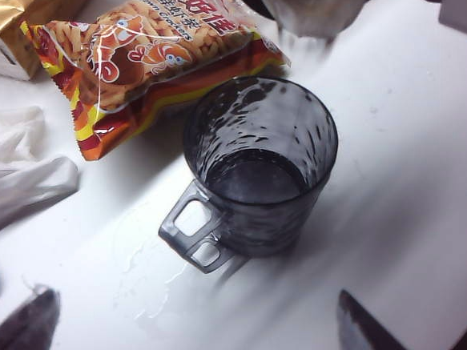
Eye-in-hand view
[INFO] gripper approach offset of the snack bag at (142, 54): 18.7 cm
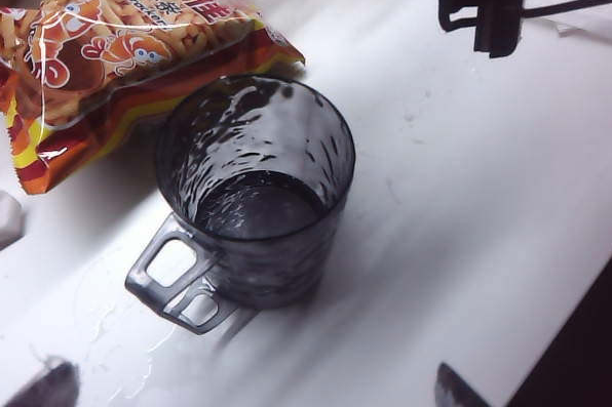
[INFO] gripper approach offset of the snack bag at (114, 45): 18.4 cm
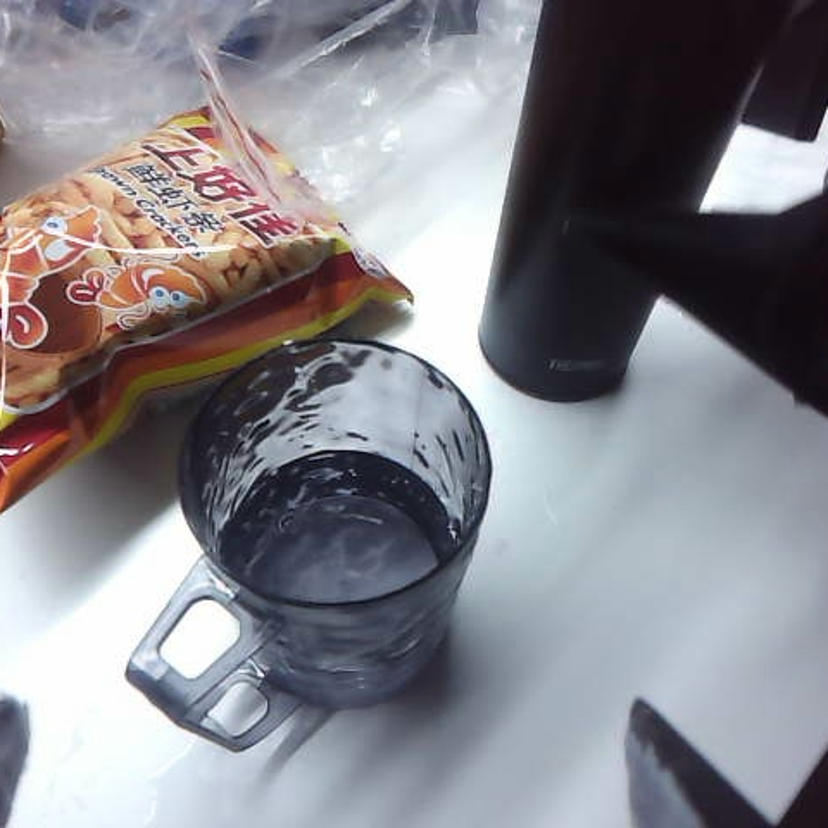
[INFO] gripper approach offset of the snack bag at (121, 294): 18.1 cm
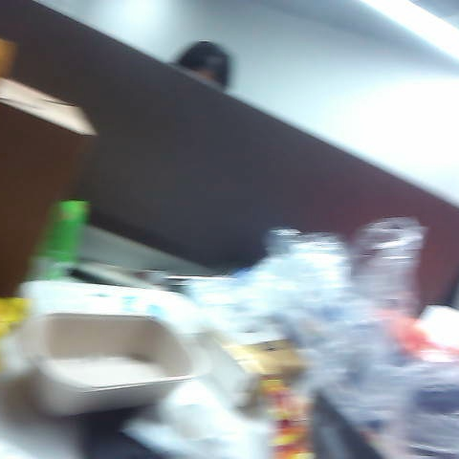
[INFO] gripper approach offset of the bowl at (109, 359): 30.3 cm
